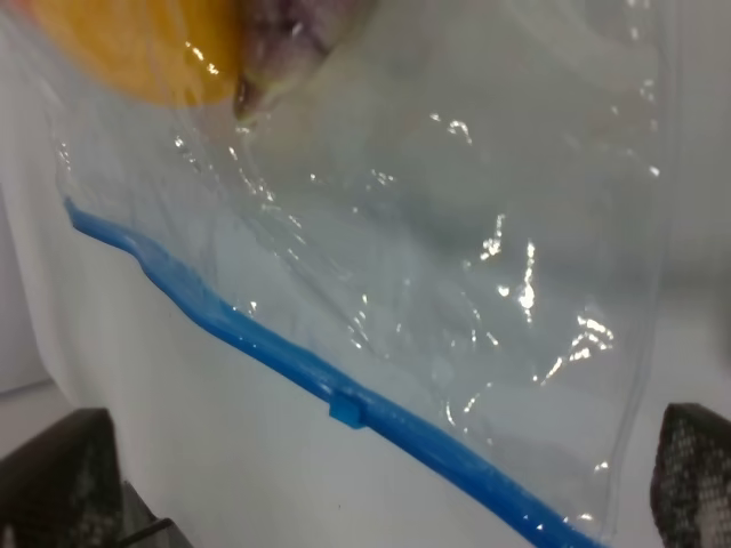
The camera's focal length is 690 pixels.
<question>what depth is the bag at (457, 228) at
Answer in inches. Leave out the unit.</question>
<answer>7.9</answer>
<question>the depth at point (177, 321) (inches)? Leave out the unit.</question>
<answer>15.9</answer>
<question>What is the Euclidean distance between the bag at (457, 228) and point (525, 122) (inches)? Leave out the unit.</question>
<answer>1.6</answer>
<question>What depth would a depth sensor at the camera report for point (488, 238) (inches)? Leave out the unit.</question>
<answer>7.5</answer>
<question>What depth does the camera see point (696, 304) at (inches)? Leave out the unit.</question>
<answer>5.8</answer>
<question>Point (602, 328): less than 20 in from camera? Yes or no?</question>
<answer>Yes</answer>
